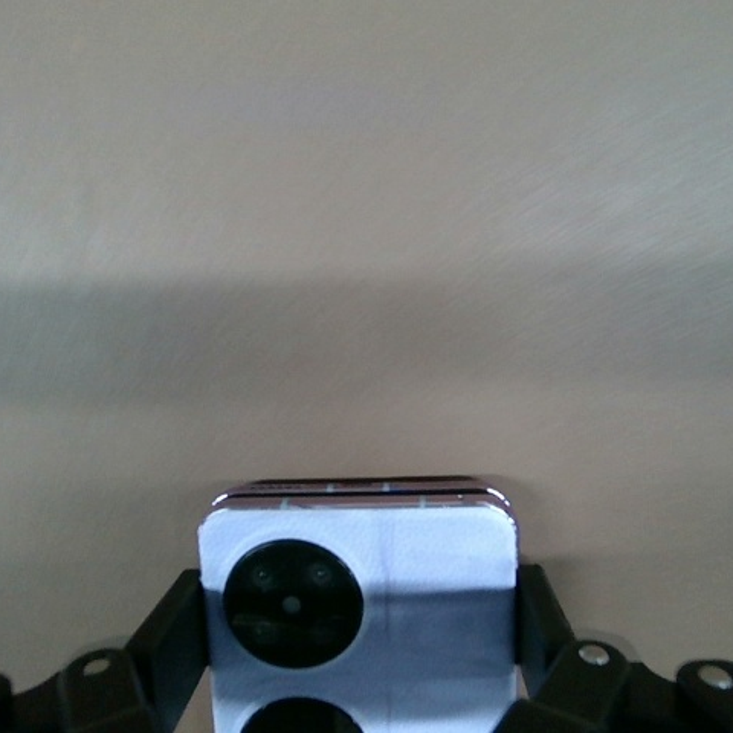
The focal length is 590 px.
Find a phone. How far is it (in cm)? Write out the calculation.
Pixel: (359, 594)
Endpoints: (206, 604), (513, 604)
Apparent span = 513 − 206 = 307 px
True span ≈ 7.1 cm
Depth = focal length × true span / apparent span = 590 × 7.1 / 307 = 13.6 cm
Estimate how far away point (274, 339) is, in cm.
14.4
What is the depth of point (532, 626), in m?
0.128
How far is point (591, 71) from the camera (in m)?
0.134
